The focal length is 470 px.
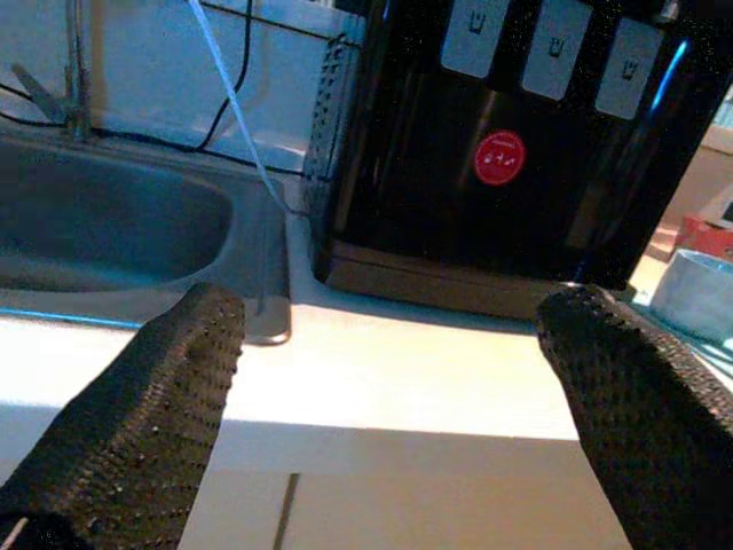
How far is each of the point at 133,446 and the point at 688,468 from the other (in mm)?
73

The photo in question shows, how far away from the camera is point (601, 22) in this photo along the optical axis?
0.33 meters

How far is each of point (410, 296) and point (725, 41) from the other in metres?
0.30

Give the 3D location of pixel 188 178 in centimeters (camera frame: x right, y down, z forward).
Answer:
(-22.4, -11.5, 58.0)

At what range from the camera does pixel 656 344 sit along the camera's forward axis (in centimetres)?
7.2

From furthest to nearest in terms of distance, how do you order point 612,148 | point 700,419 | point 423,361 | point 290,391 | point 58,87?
point 58,87 > point 612,148 > point 423,361 > point 290,391 > point 700,419

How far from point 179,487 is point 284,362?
0.681 feet

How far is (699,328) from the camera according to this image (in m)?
0.47

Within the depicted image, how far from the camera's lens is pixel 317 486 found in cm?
25.8

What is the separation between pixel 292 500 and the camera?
0.863 feet

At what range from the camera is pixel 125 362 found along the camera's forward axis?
69 mm

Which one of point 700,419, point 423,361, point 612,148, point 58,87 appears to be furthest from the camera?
point 58,87

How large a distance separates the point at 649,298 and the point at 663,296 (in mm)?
68

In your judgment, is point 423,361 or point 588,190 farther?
point 588,190

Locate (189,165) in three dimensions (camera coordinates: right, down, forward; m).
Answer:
(-0.236, -0.138, 0.613)

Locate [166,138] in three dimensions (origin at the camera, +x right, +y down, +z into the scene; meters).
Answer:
(-0.287, -0.188, 0.659)

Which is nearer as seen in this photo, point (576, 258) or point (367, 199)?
point (367, 199)

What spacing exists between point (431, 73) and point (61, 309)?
292 mm

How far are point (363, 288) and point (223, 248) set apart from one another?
14.1 cm

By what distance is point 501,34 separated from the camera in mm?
328

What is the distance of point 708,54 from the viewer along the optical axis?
34.5 centimetres

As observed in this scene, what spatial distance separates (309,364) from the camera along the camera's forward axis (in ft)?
0.91

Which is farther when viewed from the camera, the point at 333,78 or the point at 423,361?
the point at 333,78
